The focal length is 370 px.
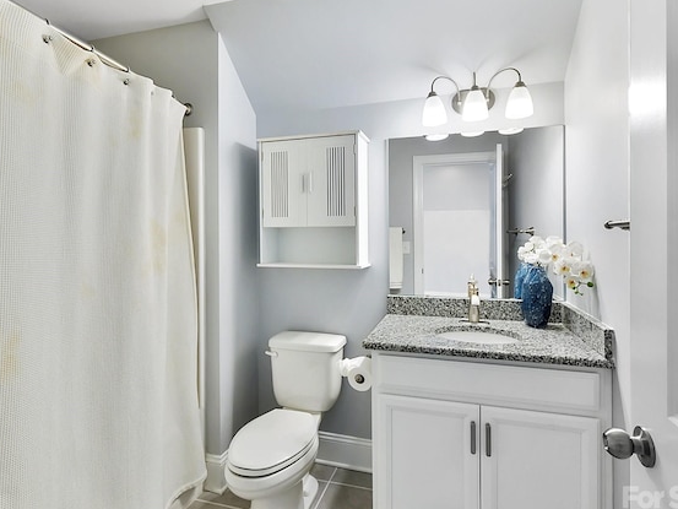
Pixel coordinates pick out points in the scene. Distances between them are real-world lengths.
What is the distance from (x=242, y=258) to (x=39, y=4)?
145 centimetres

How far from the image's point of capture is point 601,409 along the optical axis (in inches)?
44.1

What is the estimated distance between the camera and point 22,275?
3.61 feet

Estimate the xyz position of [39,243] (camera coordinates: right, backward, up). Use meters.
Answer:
(-0.90, -1.15, 0.03)

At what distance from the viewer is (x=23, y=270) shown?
1106 millimetres

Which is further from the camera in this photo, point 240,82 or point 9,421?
point 240,82

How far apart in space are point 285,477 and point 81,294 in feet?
3.27

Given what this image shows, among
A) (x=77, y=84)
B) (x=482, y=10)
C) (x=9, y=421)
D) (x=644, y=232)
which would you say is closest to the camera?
(x=644, y=232)

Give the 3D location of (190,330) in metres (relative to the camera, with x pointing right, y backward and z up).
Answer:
(-0.68, -1.73, -0.35)

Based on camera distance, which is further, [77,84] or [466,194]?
[466,194]

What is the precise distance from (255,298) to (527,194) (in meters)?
1.58

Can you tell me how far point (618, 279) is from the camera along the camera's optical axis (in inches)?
42.4

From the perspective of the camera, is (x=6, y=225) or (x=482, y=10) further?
(x=482, y=10)

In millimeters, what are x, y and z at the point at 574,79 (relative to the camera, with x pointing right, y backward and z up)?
(1013, -1543, 751)

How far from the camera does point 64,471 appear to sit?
1.19 meters

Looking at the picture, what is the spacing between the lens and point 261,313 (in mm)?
2207

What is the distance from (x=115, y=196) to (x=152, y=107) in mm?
441

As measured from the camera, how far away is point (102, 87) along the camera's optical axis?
137cm

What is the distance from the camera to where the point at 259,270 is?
221 centimetres

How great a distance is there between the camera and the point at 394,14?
163cm

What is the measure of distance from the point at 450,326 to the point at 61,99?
1.69m

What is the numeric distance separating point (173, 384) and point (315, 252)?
3.19 feet

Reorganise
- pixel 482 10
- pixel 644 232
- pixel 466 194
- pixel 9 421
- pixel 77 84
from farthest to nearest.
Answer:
1. pixel 466 194
2. pixel 482 10
3. pixel 77 84
4. pixel 9 421
5. pixel 644 232
